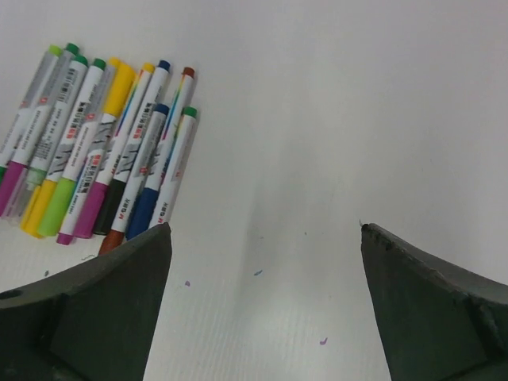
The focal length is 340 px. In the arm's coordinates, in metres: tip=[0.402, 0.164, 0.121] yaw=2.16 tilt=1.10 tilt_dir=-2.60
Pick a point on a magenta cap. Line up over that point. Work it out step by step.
Magenta cap: pixel (98, 188)
Spot straight below the gripper: (255, 244)
Offset right in the picture: about -0.112 m
Offset up in the picture: about 0.039 m
Picture right, in the arm's axes = (cos(yaw), sin(yaw)) = (cos(2.16), sin(2.16)) = (-0.556, 0.831)
Picture up, in the arm's axes = (-sin(yaw), cos(yaw)) = (-0.831, -0.556)
Move = offset right * picture right + offset up * picture up = -0.112 * (-0.556, 0.831) + 0.039 * (-0.831, -0.556) = (0.030, -0.115) m
New position = tip + move = (0.402, 0.164) + (0.030, -0.115) = (0.432, 0.049) m
Distance to move = sqrt(0.030^2 + (-0.115)^2) = 0.119 m
Lined up to begin with (within 0.02 m)? 0.119 >= 0.02, so no
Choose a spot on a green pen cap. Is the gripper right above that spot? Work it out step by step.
Green pen cap: pixel (56, 209)
Spot straight below the gripper: (255, 244)
Offset right in the picture: about -0.139 m
Offset up in the picture: about 0.023 m
Picture right, in the arm's axes = (cos(yaw), sin(yaw)) = (cos(2.16), sin(2.16)) = (-0.556, 0.831)
Picture up, in the arm's axes = (-sin(yaw), cos(yaw)) = (-0.831, -0.556)
Move = offset right * picture right + offset up * picture up = -0.139 * (-0.556, 0.831) + 0.023 * (-0.831, -0.556) = (0.058, -0.128) m
New position = tip + move = (0.402, 0.164) + (0.058, -0.128) = (0.460, 0.036) m
Distance to move = sqrt(0.058^2 + (-0.128)^2) = 0.141 m
Lined up (within 0.02 m)? 0.141 >= 0.02, so no
